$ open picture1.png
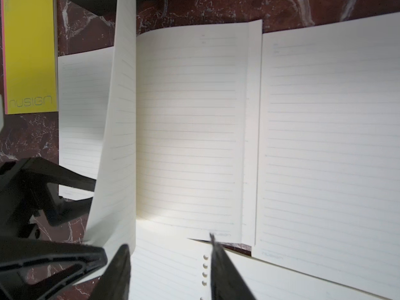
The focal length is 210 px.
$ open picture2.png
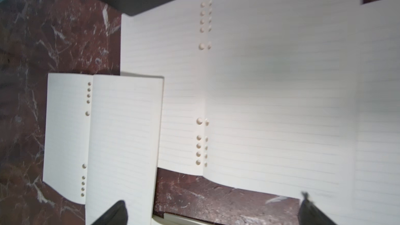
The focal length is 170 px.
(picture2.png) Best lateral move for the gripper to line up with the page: left.
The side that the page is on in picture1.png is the right.
